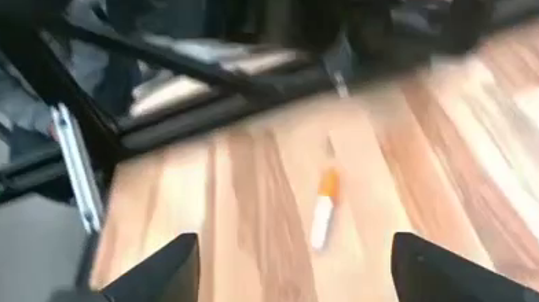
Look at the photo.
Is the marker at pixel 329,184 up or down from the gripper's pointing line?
down

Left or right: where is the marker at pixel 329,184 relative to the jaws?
right

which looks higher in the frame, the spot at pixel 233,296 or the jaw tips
the jaw tips

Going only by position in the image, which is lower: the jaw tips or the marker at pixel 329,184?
the jaw tips

